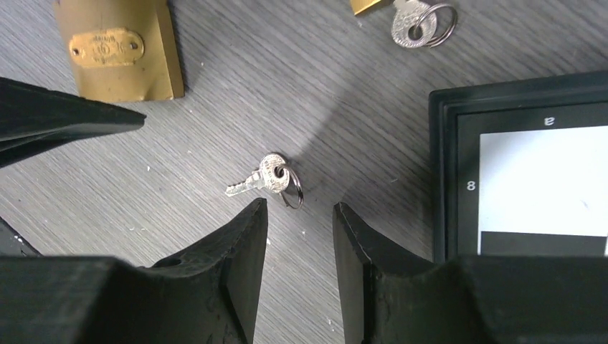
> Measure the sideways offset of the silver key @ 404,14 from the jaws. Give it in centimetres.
4 cm right
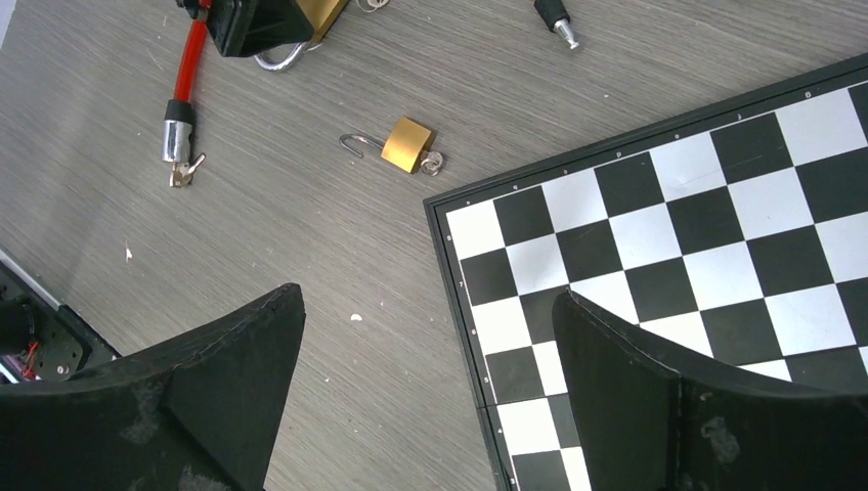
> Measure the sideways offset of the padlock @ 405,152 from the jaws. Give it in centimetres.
2 cm left
